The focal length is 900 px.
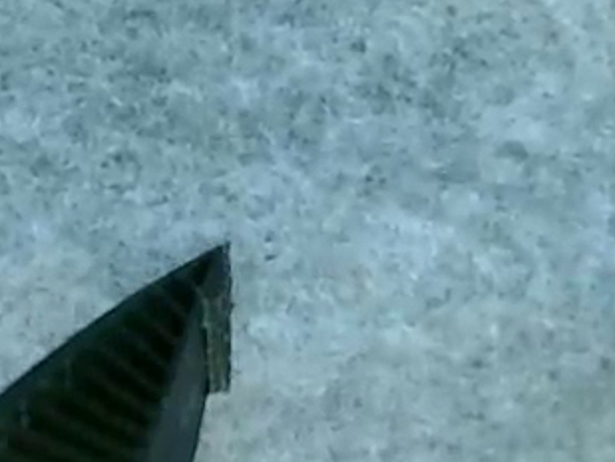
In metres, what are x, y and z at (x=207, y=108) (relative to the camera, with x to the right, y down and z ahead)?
(-0.013, -0.015, 0.112)

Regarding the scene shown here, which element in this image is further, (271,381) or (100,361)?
(271,381)

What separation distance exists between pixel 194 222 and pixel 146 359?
22 mm

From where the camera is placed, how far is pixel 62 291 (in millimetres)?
119

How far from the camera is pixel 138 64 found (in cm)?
11.0

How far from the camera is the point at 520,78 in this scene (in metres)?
0.111

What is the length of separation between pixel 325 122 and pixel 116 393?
4.2 cm

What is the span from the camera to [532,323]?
0.123m

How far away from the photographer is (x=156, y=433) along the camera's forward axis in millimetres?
92

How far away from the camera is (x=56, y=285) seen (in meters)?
0.119

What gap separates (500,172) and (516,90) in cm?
1.1

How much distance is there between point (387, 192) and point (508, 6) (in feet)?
0.090

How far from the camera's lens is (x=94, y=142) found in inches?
4.45

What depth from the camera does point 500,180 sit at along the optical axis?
116mm

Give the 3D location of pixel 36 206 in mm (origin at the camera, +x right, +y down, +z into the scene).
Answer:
(-35, -3, 116)

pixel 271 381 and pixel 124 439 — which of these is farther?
pixel 271 381

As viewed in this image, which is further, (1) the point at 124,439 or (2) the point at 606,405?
(2) the point at 606,405

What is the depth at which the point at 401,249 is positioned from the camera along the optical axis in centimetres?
11.9

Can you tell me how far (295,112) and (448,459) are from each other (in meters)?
0.054

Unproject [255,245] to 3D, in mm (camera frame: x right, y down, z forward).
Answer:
(-7, 2, 118)

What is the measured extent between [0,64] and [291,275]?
46mm
